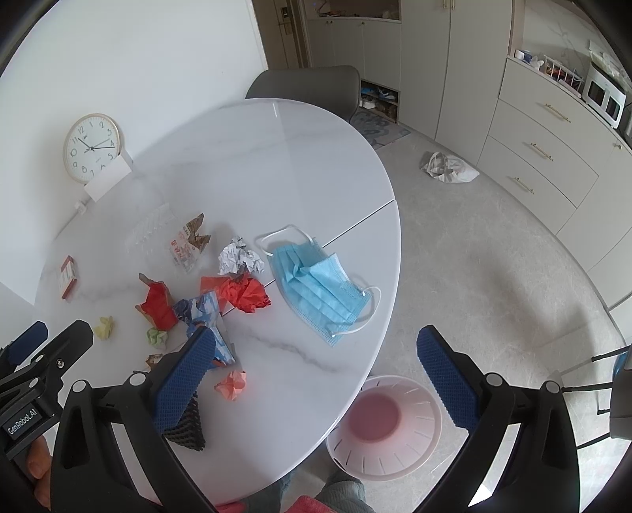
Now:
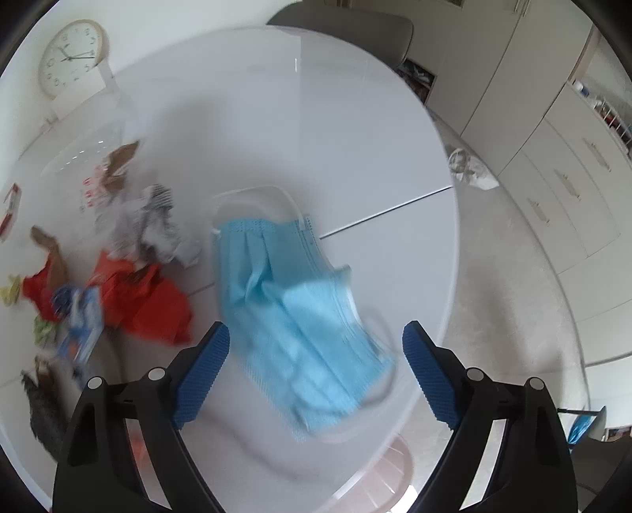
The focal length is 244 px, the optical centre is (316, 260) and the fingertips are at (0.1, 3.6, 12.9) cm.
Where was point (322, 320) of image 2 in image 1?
[329, 279]
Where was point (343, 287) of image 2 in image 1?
[336, 263]
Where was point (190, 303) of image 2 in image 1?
[266, 290]
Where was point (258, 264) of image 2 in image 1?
[296, 262]
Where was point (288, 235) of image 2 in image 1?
[306, 249]
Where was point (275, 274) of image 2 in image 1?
[304, 264]
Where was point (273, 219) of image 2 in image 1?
[297, 243]
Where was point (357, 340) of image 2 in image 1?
[350, 288]
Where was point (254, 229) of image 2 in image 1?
[289, 249]
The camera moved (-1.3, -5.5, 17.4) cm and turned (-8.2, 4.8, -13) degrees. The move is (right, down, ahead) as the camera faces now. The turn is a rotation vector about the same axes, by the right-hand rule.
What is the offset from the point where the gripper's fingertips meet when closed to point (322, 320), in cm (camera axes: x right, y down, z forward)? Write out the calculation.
Match in image 1: (329, 279)
Lens distortion: small
With the camera's turn undone = (329, 279) rotated by (8.2, -4.8, 13) degrees = (308, 244)
Disparity in y = 244 − 320 = -76 px
Pixels from centre = 244 − 260 = -16 px
Depth = (focal length × move down − pixels from centre × move ahead) ÷ disparity = (244 × (-5.5) − (-16) × 17.4) ÷ (-76) = (-1342 − (-278.4)) ÷ (-76) = -1063.6 ÷ (-76) = 14.0 cm
Right of the camera = (x − centre x) × depth ÷ focal length = (322 − 316) × 14.0 ÷ 244 = 0.3 cm
Down from the camera = (y − centre y) × depth ÷ focal length = (320 − 260) × 14.0 ÷ 244 = 3.4 cm
From the fingertips = (right, down, depth) − fingertips = (0.3, 3.4, 14.0) − (0.1, 3.6, 12.9) = (0.2, -0.2, 1.1) cm
Would closing now pinch that exact spot? maybe
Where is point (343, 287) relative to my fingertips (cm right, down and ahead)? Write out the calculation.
Match in image 1: (336, 263)
Lens distortion: small
With the camera's turn undone = (336, 263) rotated by (8.2, -4.8, 13) degrees = (319, 230)
Disparity in y = 230 − 287 = -57 px
Pixels from centre = 230 − 260 = -30 px
Depth = (focal length × move down − pixels from centre × move ahead) ÷ disparity = (244 × (-5.5) − (-30) × 17.4) ÷ (-57) = (-1342 − (-522)) ÷ (-57) = -820 ÷ (-57) = 14.4 cm
Right of the camera = (x − centre x) × depth ÷ focal length = (343 − 316) × 14.4 ÷ 244 = 1.6 cm
Down from the camera = (y − centre y) × depth ÷ focal length = (287 − 260) × 14.4 ÷ 244 = 1.6 cm
From the fingertips = (right, down, depth) − fingertips = (1.6, 1.6, 14.4) − (0.1, 3.6, 12.9) = (1.5, -2.0, 1.5) cm
Would closing now pinch that exact spot? no
